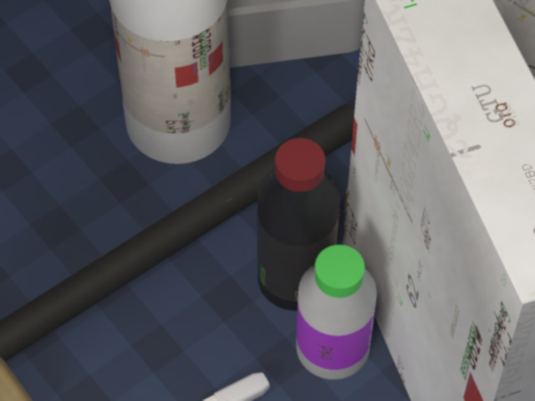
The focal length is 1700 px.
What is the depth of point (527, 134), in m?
0.867
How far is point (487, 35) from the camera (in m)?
0.898
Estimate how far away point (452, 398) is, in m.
1.007
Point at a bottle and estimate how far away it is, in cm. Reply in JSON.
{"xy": [294, 220], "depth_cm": 104.9}
